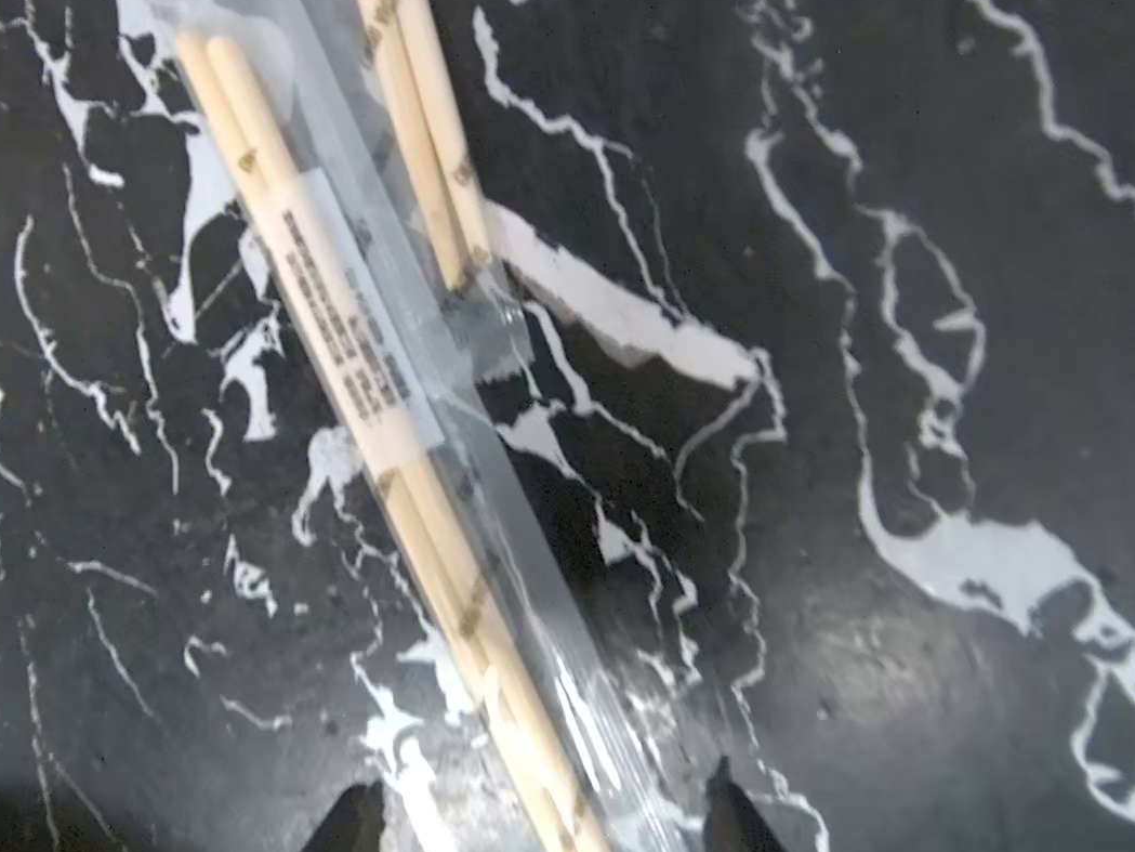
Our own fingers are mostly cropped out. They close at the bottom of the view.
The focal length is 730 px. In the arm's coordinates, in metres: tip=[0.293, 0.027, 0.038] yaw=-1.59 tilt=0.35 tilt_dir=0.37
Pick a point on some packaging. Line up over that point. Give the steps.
Packaging: at (397, 356)
Spot straight below the gripper: (598, 710)
Gap right in the image ≈ -0.033 m
Gap up in the image ≈ 0.055 m
Image right, in the arm's axes = (cos(yaw), sin(yaw)) = (cos(-1.59), sin(-1.59)) = (-0.019, -1.000)
Image up, in the arm's axes = (-sin(yaw), cos(yaw)) = (1.000, -0.019)
Move = gap right × image right + gap up × image up = -0.033 × (-0.019, -1.000) + 0.055 × (1.000, -0.019) = (0.056, 0.032) m
Goal = tip + move = (0.293, 0.027) + (0.056, 0.032) = (0.349, 0.059) m
Distance to move = √(0.056² + 0.032²) = 0.064 m
Lined up to begin with (within 0.02 m)? 0.064 ≥ 0.02, so no
